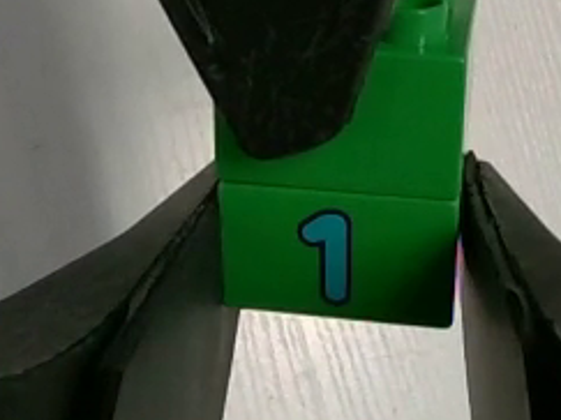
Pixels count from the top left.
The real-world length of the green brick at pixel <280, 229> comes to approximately 3 cm.
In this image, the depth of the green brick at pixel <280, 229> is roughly 12 cm.
